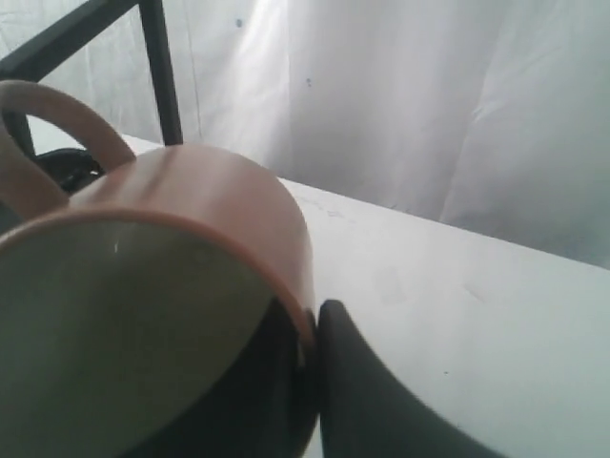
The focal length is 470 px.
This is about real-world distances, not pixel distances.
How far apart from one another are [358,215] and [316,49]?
0.665 feet

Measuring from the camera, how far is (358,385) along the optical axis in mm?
77

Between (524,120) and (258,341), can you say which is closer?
(258,341)

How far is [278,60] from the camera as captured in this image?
1.910ft

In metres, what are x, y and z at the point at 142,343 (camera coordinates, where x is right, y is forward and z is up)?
(-0.051, 0.150, -0.042)

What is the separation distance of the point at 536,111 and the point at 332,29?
242 mm

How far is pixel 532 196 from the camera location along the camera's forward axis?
0.589 metres

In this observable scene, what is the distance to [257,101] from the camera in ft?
2.076

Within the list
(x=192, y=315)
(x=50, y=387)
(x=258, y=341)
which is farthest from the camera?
(x=192, y=315)

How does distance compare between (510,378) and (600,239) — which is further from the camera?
(600,239)

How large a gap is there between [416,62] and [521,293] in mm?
274

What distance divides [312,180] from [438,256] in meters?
0.233

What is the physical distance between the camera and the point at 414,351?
44.9 centimetres

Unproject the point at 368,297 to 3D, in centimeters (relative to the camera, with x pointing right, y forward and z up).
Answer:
(6.7, 48.9, -9.1)

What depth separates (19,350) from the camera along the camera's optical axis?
4.93 inches

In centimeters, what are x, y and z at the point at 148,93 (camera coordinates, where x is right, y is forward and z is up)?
(-23.5, 71.5, 17.7)

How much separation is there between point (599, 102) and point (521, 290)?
0.691 ft

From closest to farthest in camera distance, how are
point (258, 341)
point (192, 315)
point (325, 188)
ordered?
point (258, 341) < point (192, 315) < point (325, 188)

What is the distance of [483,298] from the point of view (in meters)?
0.495

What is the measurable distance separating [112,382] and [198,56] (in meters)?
0.547

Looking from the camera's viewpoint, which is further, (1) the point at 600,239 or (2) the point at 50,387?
(1) the point at 600,239

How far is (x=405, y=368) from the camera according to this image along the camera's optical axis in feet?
1.434

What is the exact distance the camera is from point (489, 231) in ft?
2.114
